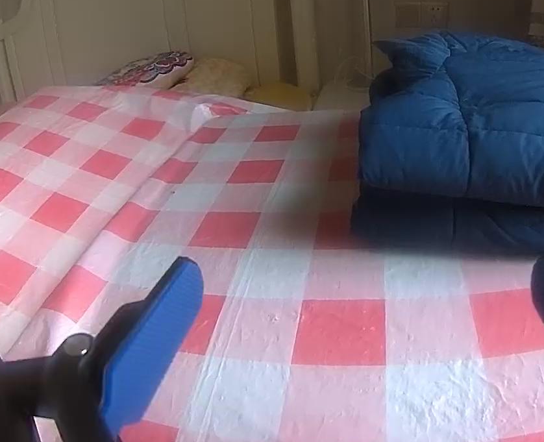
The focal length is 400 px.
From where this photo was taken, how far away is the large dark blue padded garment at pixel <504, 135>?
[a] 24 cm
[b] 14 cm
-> [a]
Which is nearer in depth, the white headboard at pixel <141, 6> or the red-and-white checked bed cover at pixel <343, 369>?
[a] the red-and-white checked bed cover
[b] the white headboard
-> [a]
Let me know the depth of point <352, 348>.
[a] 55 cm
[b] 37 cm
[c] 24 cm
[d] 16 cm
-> [c]
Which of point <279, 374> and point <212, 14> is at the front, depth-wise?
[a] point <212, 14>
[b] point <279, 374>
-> [b]
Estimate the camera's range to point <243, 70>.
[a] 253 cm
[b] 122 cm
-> [b]
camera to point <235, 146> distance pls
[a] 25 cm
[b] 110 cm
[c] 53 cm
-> [c]
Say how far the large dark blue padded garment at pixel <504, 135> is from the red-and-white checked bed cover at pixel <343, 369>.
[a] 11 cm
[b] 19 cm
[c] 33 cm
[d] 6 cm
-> [b]
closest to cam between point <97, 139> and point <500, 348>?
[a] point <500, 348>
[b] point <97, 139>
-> [a]
